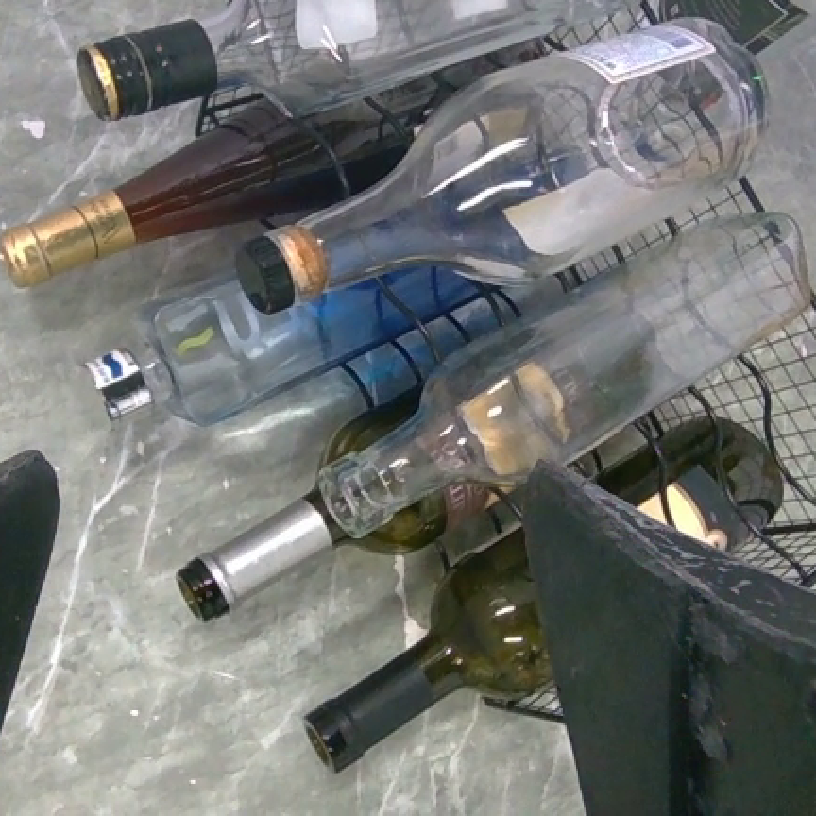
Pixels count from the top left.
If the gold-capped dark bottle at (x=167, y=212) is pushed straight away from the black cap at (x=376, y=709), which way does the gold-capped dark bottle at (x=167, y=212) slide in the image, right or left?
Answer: left
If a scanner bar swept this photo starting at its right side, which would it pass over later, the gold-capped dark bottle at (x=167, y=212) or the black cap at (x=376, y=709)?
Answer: the gold-capped dark bottle
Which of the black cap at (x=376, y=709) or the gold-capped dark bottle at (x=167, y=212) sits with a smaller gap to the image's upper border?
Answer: the gold-capped dark bottle
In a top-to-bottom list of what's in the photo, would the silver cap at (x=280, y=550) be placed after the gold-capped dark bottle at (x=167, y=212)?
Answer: yes
